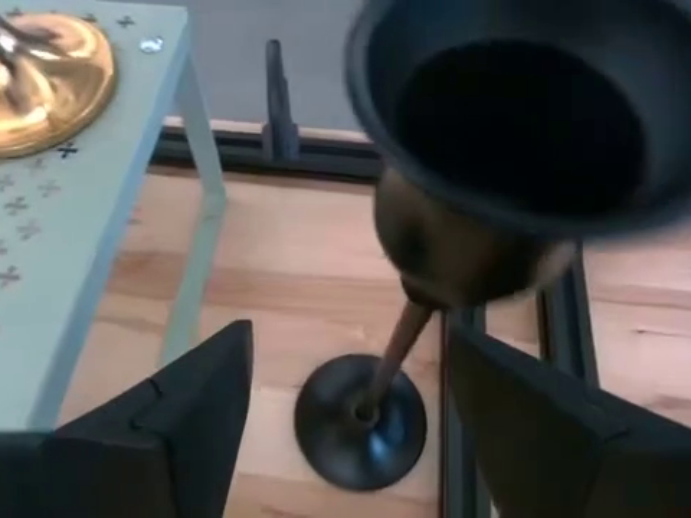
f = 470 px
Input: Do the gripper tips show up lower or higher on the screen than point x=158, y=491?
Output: higher
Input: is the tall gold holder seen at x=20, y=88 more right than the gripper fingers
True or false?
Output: false
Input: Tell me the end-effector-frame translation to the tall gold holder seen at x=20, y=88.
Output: left by 10.4 cm / up by 5.5 cm / forward by 6.6 cm
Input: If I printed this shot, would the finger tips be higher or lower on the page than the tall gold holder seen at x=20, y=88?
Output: lower
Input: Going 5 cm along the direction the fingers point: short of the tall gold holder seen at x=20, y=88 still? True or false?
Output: true
